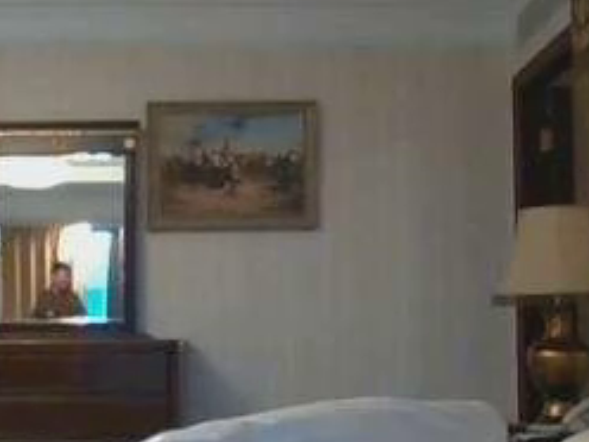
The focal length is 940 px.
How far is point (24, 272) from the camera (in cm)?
423.0
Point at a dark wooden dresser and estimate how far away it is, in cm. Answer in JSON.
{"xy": [36, 390], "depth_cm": 376.3}
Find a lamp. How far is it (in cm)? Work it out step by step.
Pixel: (559, 262)
Edge pixels: (536, 383), (581, 208)
Apparent size = √((581 − 536)² + (383 − 208)²) = 181 px
Actual size ≈ 58.7 cm
Depth = focal length × actual size / apparent size = 940 × 58.7 / 181 = 304.9 cm
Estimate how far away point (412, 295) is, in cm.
432.0
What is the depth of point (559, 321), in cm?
305.3
